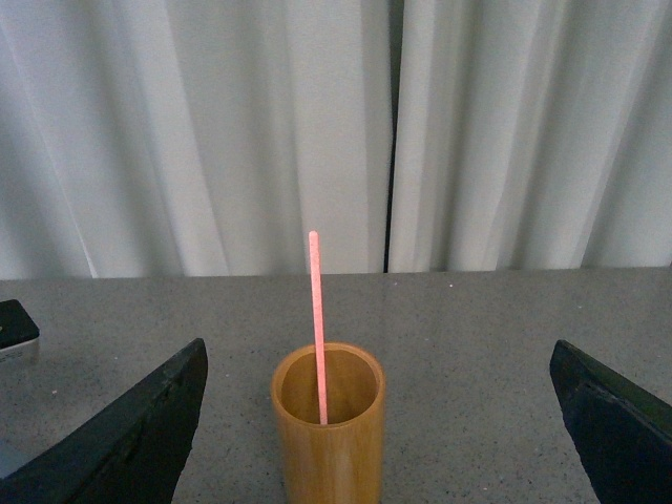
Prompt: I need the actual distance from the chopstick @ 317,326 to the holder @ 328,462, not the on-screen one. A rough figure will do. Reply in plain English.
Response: Looks like 9cm.

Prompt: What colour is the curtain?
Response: Light grey

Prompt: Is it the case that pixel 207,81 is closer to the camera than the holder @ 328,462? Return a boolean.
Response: false

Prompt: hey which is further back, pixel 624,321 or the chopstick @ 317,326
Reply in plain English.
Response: The farther one is pixel 624,321.

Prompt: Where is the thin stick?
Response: In the cup

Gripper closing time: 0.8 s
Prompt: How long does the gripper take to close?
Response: 0.8 s

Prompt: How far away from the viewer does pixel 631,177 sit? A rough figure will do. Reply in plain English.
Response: Approximately 60cm.

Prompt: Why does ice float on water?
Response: Ice floats because it is less dense than liquid water.

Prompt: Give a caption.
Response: A robot gripper faces a cup on a grey surface in front of a curtain.

